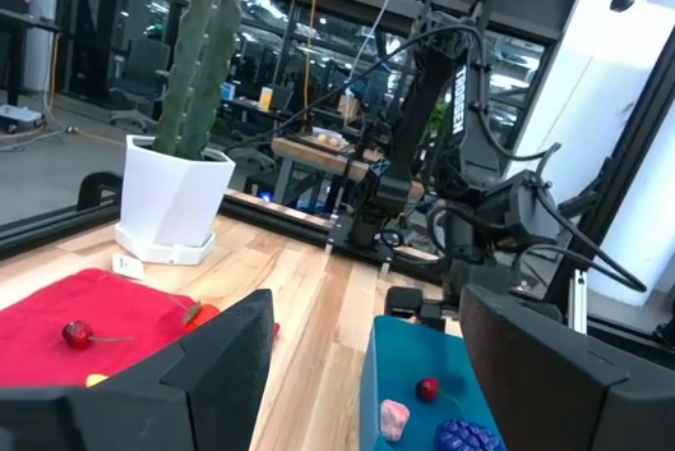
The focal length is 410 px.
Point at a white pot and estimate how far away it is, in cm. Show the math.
Location: (174, 188)
Edge pixels: (122, 194), (216, 213)
Size in pixels = sqrt((216 - 122)^2 + (213 - 194)^2) = 96 px
True size ≈ 11.7 cm
Distance = focal length * true size / size in pixels = 410 * 11.7 / 96 = 50.0 cm
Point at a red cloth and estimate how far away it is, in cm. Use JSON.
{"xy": [9, 350], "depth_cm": 32.2}
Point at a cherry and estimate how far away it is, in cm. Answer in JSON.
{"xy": [429, 383], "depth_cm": 42.1}
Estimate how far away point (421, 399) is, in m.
0.425
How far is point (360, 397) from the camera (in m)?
0.400
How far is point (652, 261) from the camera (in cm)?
361.0
